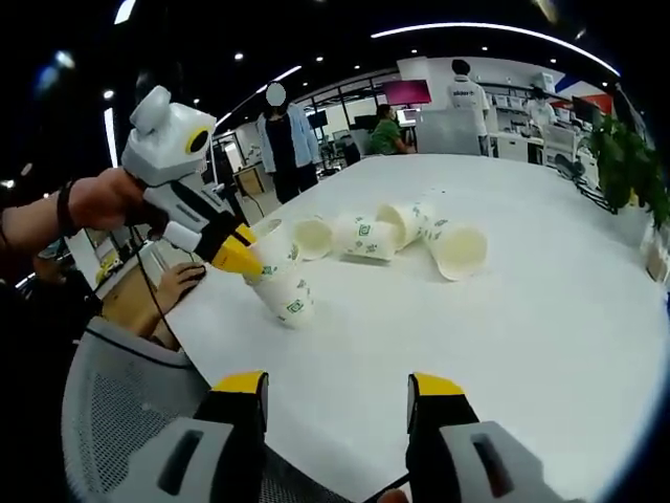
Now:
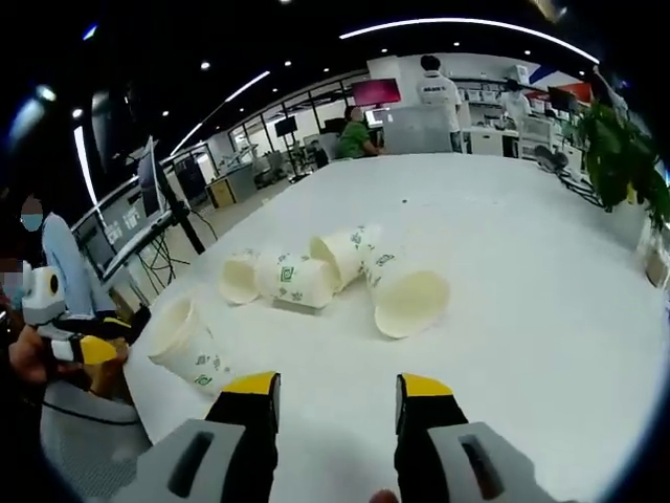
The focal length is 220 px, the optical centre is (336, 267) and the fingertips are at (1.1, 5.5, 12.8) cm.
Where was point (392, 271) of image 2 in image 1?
[449, 228]
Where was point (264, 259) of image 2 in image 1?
[341, 220]
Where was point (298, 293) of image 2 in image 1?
[373, 245]
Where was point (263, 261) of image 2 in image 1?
[340, 221]
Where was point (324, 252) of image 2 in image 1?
[393, 215]
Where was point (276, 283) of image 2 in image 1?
[354, 237]
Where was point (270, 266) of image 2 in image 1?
[348, 225]
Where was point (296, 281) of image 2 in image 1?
[372, 236]
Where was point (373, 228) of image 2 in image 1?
[426, 205]
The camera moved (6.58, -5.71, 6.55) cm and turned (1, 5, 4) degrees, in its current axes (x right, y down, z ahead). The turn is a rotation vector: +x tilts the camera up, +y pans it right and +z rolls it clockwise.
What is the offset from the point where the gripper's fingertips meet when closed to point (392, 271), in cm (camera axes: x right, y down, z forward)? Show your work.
In image 1: (449, 228)
Lens distortion: too large to triangulate
Estimated depth ≈ 19.2 cm
Right of the camera = (x − centre x) × depth ÷ focal length = (392 − 336) × 19.2 ÷ 220 = 4.9 cm
Down from the camera = (y − centre y) × depth ÷ focal length = (271 − 267) × 19.2 ÷ 220 = 0.3 cm
Offset = (right, down, depth) − fingertips = (4.9, 0.3, 19.2) − (1.1, 5.5, 12.8) = (3.8, -5.2, 6.4) cm
Would closing now pinch that exact spot? no
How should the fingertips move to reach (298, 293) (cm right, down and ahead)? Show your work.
In image 1: (373, 245)
Lens distortion: small
Without the rotation = (373, 245) rotated by (-1, -5, -4) degrees = (352, 247)
Parallax in x = 352 − 298 = 54 px
Pixels from centre = 352 − 336 = 16 px
Depth = (focal length × move right − pixels from centre × move ahead) ÷ parallax = (220 × 6.58 − 16 × 6.55) ÷ 54 = (1447.6 − 104.8) ÷ 54 = 1342.8 ÷ 54 = 24.9 cm
Right of the camera ≈ -4.3 cm
Down from the camera ≈ 3.1 cm
Offset = (right, down, depth) − fingertips = (-4.3, 3.1, 24.9) − (1.1, 5.5, 12.8) = (-5.4, -2.4, 12.1) cm
Would closing now pinch that exact spot? no
